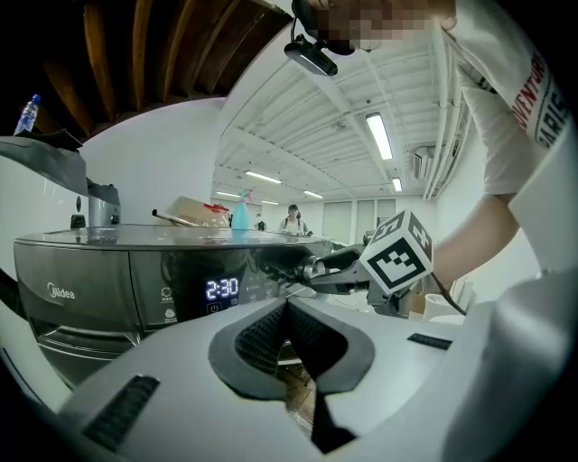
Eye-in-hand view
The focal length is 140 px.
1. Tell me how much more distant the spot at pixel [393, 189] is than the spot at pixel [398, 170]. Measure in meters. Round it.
1.1 meters.
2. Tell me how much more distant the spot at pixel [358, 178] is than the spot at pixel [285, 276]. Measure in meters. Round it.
3.6 meters.
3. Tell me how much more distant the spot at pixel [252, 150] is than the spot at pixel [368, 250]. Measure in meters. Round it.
2.7 meters.
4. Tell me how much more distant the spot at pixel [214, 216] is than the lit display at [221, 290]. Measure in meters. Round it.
0.7 meters.
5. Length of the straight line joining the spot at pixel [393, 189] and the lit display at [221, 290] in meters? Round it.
5.5 meters.
